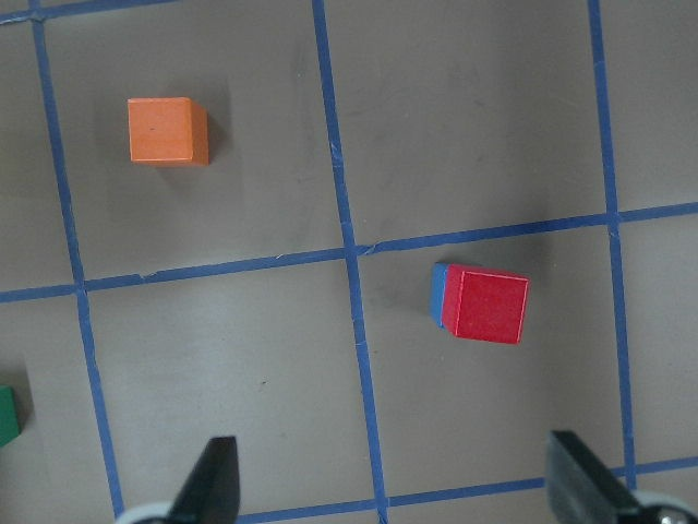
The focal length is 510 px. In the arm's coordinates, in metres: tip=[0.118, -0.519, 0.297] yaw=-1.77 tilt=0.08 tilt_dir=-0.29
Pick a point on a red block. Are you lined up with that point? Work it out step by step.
Red block: at (483, 299)
Spot straight below the gripper: (363, 317)
Gap right in the picture: about 0.083 m
Gap up in the picture: about 0.024 m
Picture right, in the arm's axes = (cos(yaw), sin(yaw)) = (cos(-1.77), sin(-1.77)) = (-0.198, -0.980)
Picture up, in the arm's axes = (-sin(yaw), cos(yaw)) = (0.980, -0.198)
Move = gap right * picture right + gap up * picture up = 0.083 * (-0.198, -0.980) + 0.024 * (0.980, -0.198) = (0.007, -0.086) m
Target = tip + move = (0.118, -0.519) + (0.007, -0.086) = (0.125, -0.605) m
Length of the move = sqrt(0.007^2 + (-0.086)^2) = 0.086 m
Lined up (within 0.02 m)? 0.086 >= 0.02, so no
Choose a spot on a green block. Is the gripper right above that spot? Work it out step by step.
Green block: at (8, 415)
Spot straight below the gripper: (363, 317)
Gap right in the picture: about -0.321 m
Gap up in the picture: about -0.078 m
Picture right, in the arm's axes = (cos(yaw), sin(yaw)) = (cos(-1.77), sin(-1.77)) = (-0.198, -0.980)
Picture up, in the arm's axes = (-sin(yaw), cos(yaw)) = (0.980, -0.198)
Move = gap right * picture right + gap up * picture up = -0.321 * (-0.198, -0.980) + (-0.078) * (0.980, -0.198) = (-0.013, 0.330) m
Target = tip + move = (0.118, -0.519) + (-0.013, 0.330) = (0.105, -0.189) m
Length of the move = sqrt((-0.013)^2 + 0.330^2) = 0.330 m
Lined up (within 0.02 m)? 0.330 >= 0.02, so no
